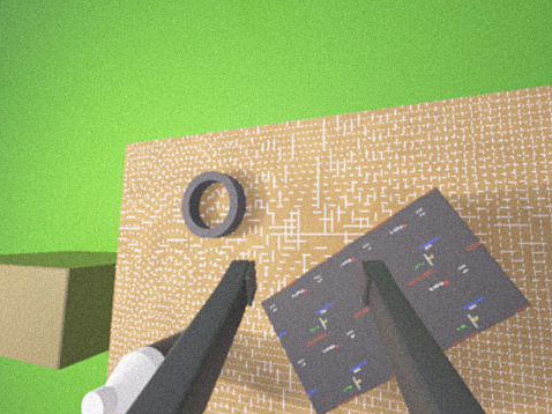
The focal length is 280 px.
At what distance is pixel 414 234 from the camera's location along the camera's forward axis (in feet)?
0.81

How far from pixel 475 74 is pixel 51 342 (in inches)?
60.60

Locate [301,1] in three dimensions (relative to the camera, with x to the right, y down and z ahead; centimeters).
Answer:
(12.7, -91.0, 118.7)

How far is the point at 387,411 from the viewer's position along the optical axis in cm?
32.8

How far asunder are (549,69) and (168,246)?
120.0cm

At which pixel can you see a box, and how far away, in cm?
(425, 274), 24.0 cm

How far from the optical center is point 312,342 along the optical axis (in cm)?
28.4

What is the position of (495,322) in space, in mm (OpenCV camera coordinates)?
(187, 96, 212)

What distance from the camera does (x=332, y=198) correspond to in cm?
38.0

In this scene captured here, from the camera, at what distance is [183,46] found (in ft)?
4.85

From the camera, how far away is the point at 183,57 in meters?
1.47

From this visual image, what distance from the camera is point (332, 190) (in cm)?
38.1

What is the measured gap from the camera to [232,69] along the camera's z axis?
4.346ft

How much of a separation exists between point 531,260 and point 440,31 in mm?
1009

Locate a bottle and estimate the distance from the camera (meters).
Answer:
[127, 381], 0.336 meters
